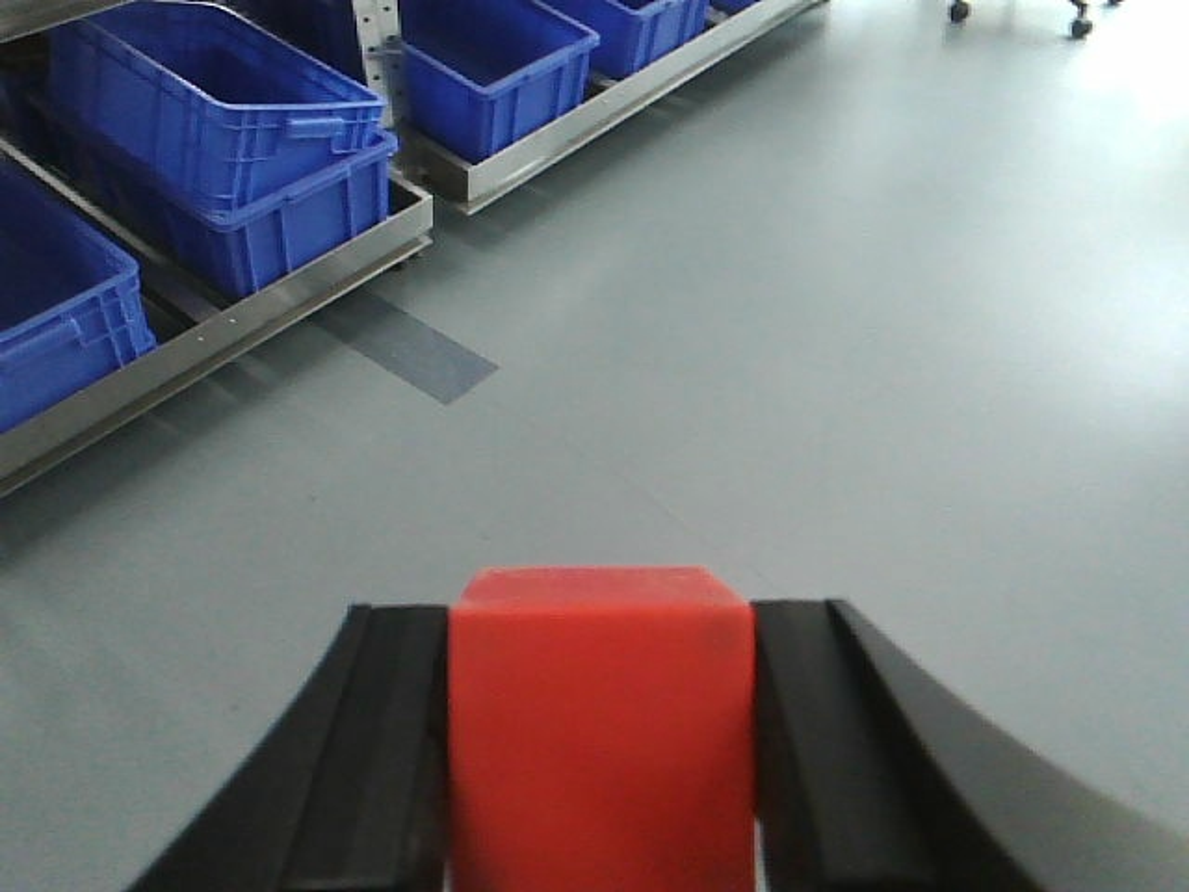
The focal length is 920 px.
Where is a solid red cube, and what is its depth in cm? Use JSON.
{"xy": [601, 682], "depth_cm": 10.5}
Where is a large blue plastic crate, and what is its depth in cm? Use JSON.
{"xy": [71, 314], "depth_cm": 117.9}
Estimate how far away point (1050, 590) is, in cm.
129.4
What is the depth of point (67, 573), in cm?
131.6
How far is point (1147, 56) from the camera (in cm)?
266.2
